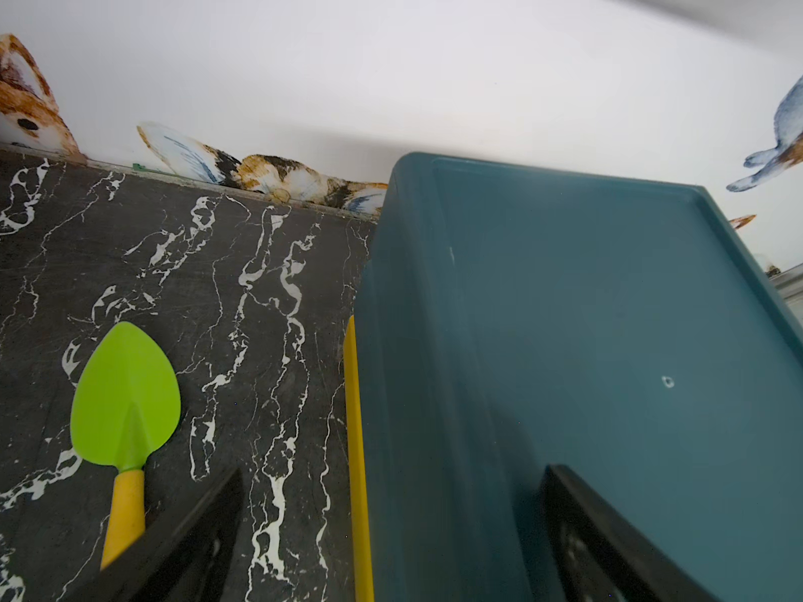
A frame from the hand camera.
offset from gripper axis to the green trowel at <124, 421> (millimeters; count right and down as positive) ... -205, 109
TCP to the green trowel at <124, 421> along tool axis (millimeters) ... 126
